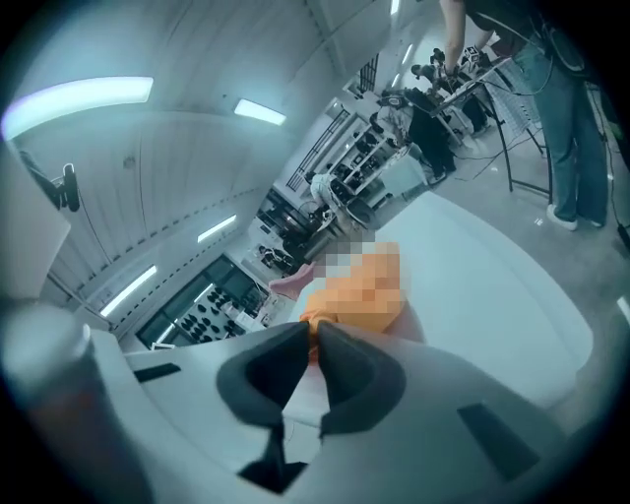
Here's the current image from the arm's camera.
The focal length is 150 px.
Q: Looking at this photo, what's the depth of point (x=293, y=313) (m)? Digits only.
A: 0.717
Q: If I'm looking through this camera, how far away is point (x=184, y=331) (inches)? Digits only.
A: 108.0
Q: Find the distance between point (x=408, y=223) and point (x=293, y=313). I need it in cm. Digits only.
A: 64.6
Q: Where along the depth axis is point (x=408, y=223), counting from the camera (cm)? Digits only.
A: 43.8
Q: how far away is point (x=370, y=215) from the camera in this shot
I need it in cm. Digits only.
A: 201.3
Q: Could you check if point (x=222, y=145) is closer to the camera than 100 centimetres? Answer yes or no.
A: no
